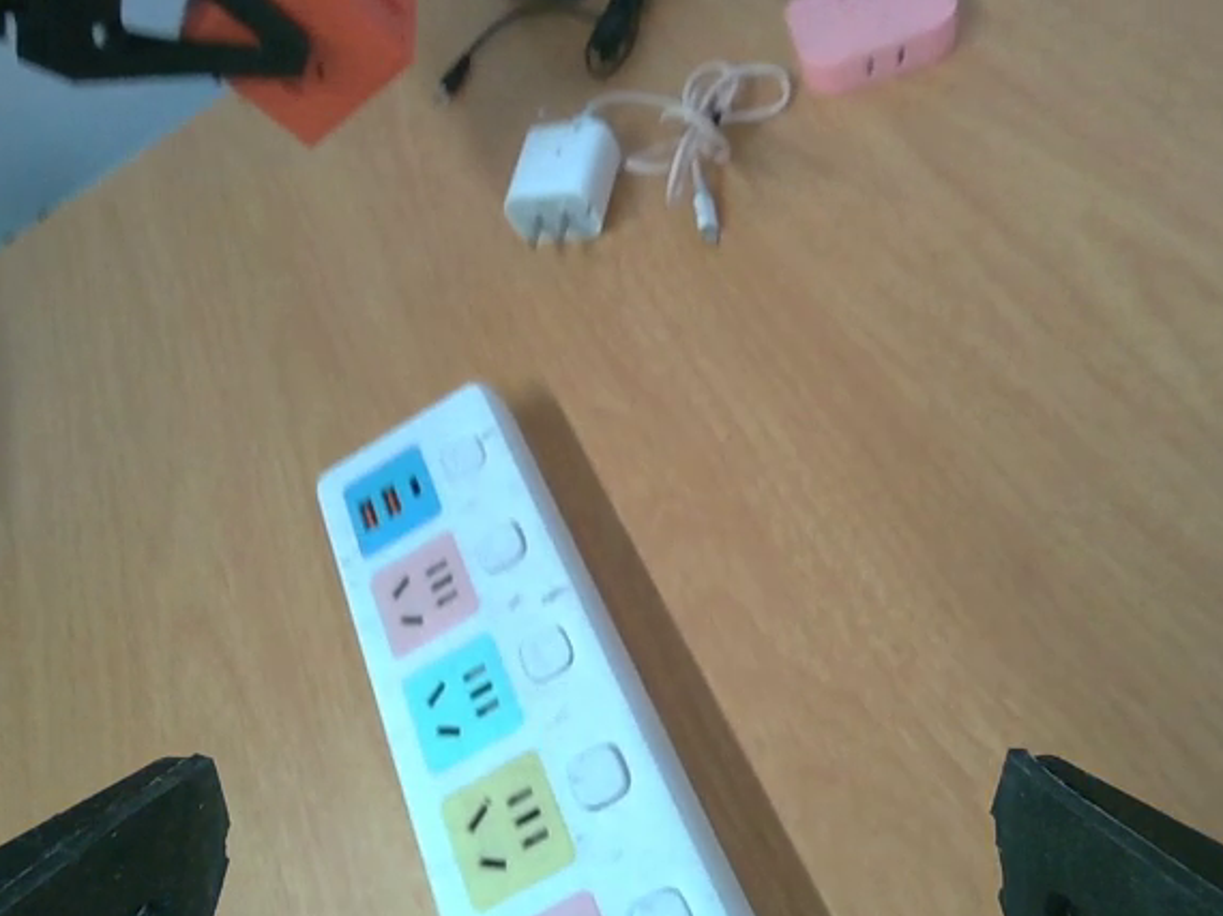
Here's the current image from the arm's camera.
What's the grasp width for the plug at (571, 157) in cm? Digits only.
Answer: 4.2
